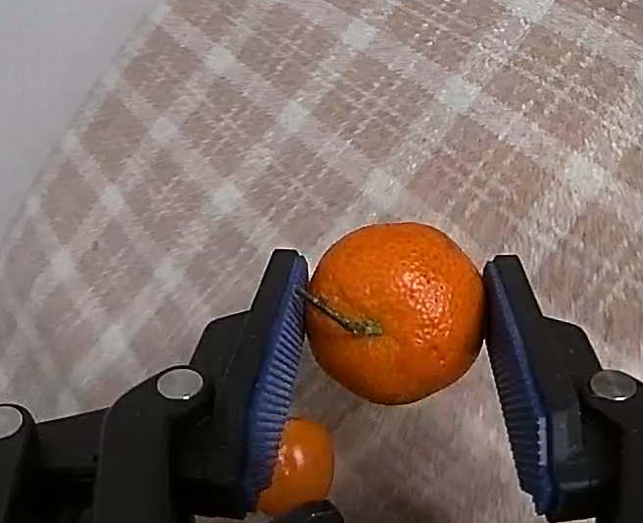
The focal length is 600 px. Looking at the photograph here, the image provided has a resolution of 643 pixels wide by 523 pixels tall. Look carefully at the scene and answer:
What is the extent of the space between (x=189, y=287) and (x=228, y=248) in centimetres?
2.2

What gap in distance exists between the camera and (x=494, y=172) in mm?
168

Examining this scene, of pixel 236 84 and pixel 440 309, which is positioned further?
pixel 236 84

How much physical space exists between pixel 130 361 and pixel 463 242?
0.443 feet

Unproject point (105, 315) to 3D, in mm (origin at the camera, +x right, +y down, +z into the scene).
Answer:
(-88, 25, 237)

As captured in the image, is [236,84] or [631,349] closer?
[631,349]

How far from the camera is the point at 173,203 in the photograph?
230mm

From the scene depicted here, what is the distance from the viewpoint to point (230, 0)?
9.23 inches

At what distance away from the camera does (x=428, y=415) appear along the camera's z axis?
167mm

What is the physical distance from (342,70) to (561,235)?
3.77 inches

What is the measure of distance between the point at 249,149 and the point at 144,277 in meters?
0.066

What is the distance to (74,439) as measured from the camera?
0.079 meters

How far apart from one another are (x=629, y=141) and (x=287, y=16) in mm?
137

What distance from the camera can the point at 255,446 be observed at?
79mm

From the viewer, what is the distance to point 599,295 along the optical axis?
14.7 centimetres

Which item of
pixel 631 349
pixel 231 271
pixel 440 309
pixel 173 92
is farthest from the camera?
pixel 173 92

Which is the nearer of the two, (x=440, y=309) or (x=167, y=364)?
(x=440, y=309)

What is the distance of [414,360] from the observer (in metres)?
0.108

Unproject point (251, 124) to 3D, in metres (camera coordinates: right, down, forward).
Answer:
(-0.026, -0.050, 0.218)

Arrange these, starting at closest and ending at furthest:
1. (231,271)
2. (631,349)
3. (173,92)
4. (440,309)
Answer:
(440,309) → (631,349) → (231,271) → (173,92)

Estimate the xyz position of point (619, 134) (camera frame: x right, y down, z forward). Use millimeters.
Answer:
(83, -32, 150)

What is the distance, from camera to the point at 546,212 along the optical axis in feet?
0.519

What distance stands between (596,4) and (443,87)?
0.182ft
